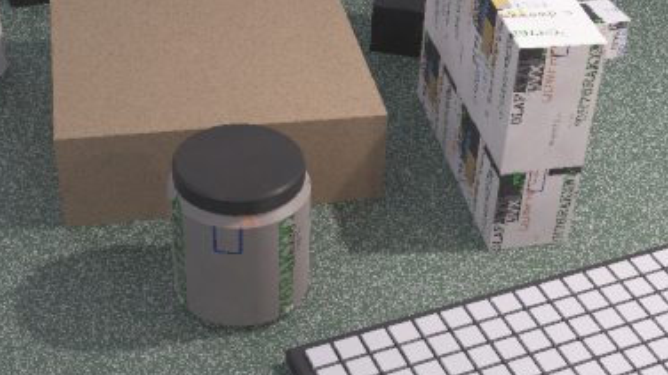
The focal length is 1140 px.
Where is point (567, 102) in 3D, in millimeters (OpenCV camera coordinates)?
(157, -57, 755)

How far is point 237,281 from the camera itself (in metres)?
0.723

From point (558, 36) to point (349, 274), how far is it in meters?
0.219

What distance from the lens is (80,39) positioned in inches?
34.95

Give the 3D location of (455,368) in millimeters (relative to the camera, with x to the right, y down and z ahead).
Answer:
(76, 113, 705)

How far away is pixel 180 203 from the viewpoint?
2.334 feet

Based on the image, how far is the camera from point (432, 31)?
36.27 inches

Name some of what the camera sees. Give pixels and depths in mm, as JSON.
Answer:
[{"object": "box", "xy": [201, 77], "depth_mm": 852}, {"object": "keyboard", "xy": [523, 372], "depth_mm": 704}]

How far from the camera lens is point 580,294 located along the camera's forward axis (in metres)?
0.768

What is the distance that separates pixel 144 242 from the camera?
820mm

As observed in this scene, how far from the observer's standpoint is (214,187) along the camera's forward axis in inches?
27.42

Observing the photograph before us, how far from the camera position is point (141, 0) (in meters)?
0.941
